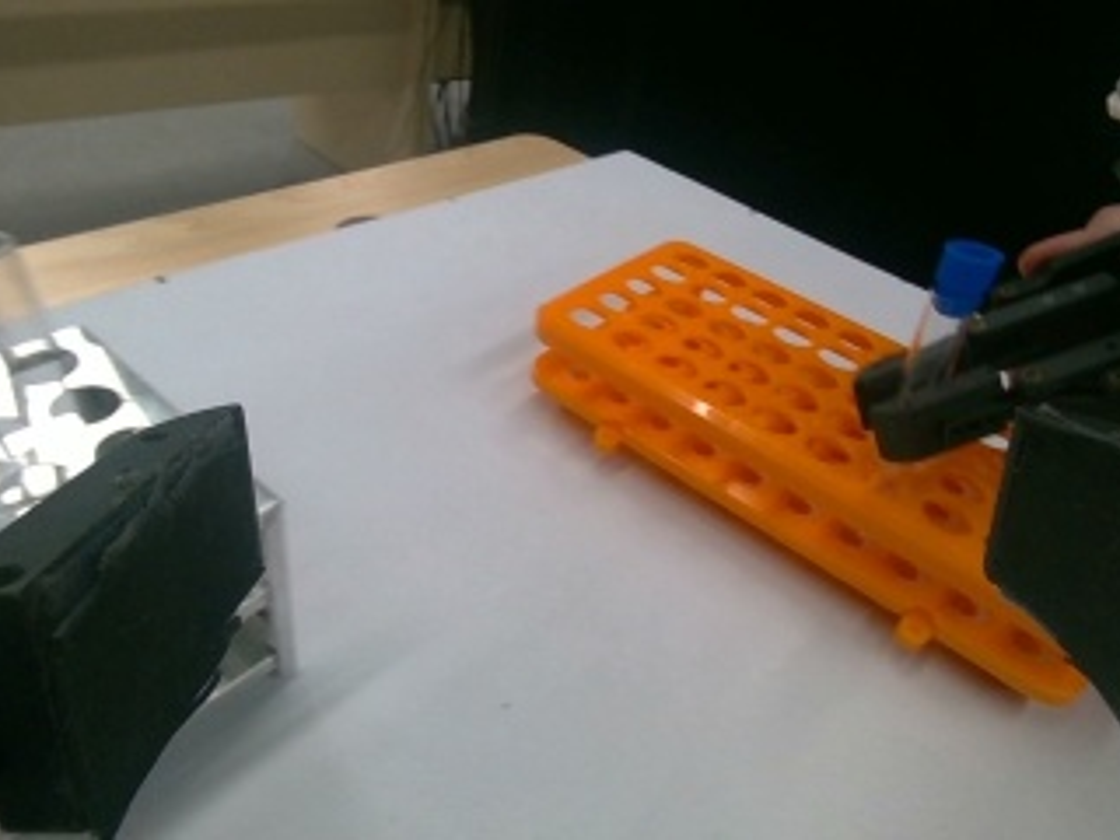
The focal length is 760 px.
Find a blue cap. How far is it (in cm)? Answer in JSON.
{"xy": [971, 260], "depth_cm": 23.3}
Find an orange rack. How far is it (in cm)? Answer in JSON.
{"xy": [698, 362], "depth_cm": 31.5}
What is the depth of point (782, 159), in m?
1.204
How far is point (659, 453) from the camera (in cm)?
31.3
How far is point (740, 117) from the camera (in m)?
1.238
